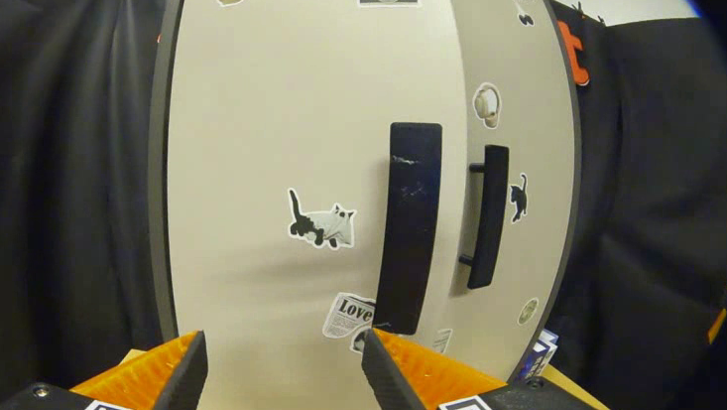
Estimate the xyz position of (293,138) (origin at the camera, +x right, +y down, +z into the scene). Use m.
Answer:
(-0.038, -0.042, 0.168)

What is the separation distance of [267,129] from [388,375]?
0.152 metres

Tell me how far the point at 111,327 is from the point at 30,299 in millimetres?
214

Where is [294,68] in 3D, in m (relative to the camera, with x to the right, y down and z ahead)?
(-0.036, -0.088, 0.163)

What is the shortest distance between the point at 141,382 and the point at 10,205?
1.740 feet

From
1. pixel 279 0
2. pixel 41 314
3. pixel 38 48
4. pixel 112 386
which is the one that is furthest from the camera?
pixel 41 314

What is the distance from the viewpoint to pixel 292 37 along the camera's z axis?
0.159 metres

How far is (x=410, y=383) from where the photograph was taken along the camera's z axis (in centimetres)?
9.2

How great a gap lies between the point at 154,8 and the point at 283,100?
565 mm

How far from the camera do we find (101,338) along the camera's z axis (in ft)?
1.445

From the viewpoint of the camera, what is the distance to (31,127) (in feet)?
0.923

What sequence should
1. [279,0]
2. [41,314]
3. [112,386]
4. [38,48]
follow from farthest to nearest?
1. [41,314]
2. [38,48]
3. [279,0]
4. [112,386]

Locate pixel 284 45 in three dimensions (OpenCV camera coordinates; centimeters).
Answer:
(-4.1, -10.7, 16.0)

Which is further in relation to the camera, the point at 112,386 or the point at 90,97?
the point at 90,97

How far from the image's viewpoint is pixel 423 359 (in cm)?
11.0

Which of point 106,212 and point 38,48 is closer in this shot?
point 38,48

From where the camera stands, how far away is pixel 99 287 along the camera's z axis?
1.492 ft

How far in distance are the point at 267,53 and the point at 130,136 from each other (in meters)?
0.500

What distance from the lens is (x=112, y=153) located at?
1.514 feet

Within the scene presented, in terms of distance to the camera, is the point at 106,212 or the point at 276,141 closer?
the point at 276,141

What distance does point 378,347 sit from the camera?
0.122m

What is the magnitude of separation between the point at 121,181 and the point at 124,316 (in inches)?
14.21

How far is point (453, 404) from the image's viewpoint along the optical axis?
0.072 metres
